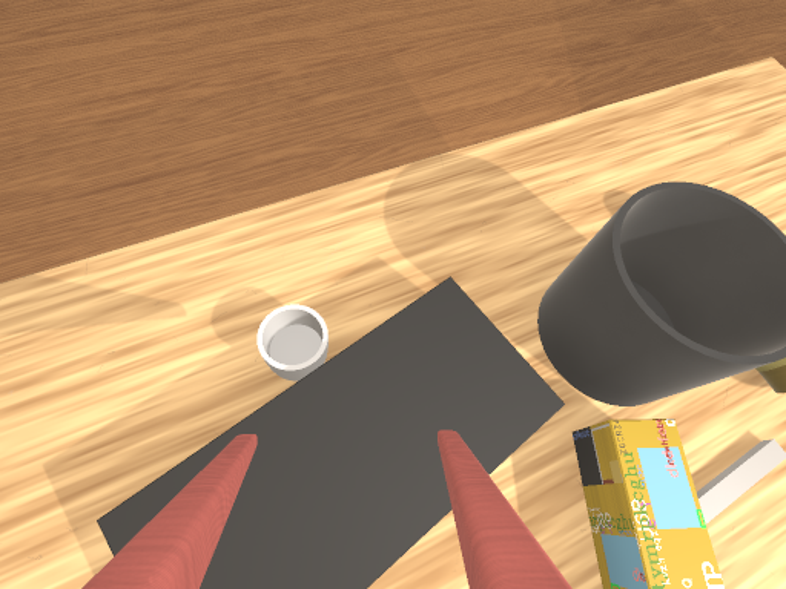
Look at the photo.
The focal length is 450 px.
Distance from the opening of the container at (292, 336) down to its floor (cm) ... 2.1 centimeters
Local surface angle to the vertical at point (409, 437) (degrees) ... 90°
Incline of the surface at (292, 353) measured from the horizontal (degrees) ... 0°
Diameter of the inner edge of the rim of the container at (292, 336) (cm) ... 3.2 centimeters
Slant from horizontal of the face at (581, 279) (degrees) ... 89°
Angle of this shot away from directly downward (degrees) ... 26°
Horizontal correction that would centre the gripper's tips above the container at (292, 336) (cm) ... 7.0 centimeters
